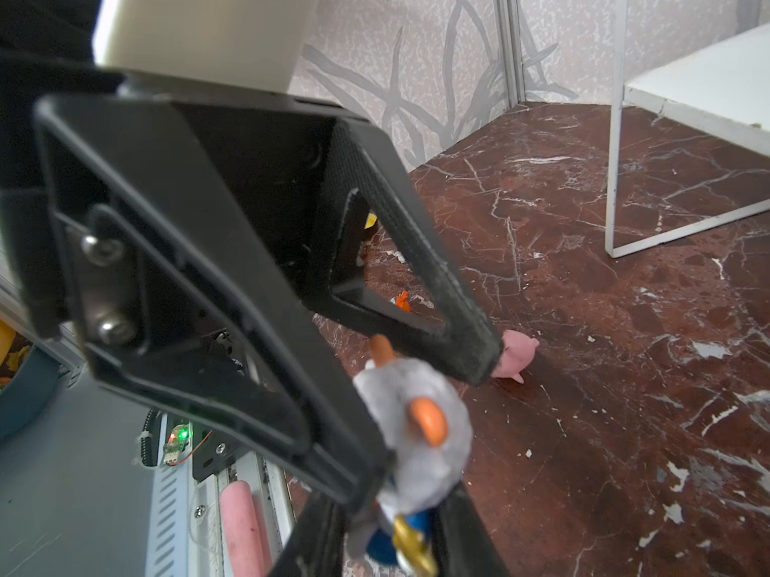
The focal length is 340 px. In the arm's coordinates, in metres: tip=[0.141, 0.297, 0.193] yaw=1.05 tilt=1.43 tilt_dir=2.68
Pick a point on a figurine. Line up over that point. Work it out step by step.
Figurine: pixel (410, 431)
Spot straight below the gripper: (379, 471)
Offset right in the picture ≈ 0.018 m
Offset up in the picture ≈ -0.008 m, ignoring height (the point only appears above the landing spot because of the viewpoint)
Picture right, in the arm's axes = (cos(yaw), sin(yaw)) = (cos(1.05), sin(1.05)) = (0.498, 0.867)
Picture up, in the arm's axes = (-sin(yaw), cos(yaw)) = (-0.867, 0.498)
Move = offset right * picture right + offset up * picture up = 0.018 * (0.498, 0.867) + (-0.008) * (-0.867, 0.498) = (0.016, 0.012) m
Goal = tip + move = (0.141, 0.297) + (0.016, 0.012) = (0.157, 0.309) m
Length of the move = sqrt(0.016^2 + 0.012^2) = 0.02000 m
Lined up to begin with (within 0.02 m)? 0.02000 >= 0.02, so no
